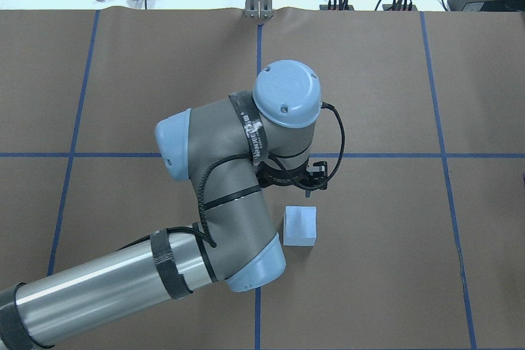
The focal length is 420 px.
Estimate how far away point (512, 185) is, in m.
0.886
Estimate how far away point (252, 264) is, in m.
0.468
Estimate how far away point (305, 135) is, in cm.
51.3
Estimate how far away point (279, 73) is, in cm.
46.3
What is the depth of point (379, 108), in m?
0.942
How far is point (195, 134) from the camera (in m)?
0.462
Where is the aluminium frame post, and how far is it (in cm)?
(258, 5), 99.0 cm
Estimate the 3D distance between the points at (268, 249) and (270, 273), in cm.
2.7
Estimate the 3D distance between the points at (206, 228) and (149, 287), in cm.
8.9
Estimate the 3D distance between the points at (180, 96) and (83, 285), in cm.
59.8
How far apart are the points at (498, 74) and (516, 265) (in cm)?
45.7
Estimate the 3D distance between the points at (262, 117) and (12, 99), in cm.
75.2
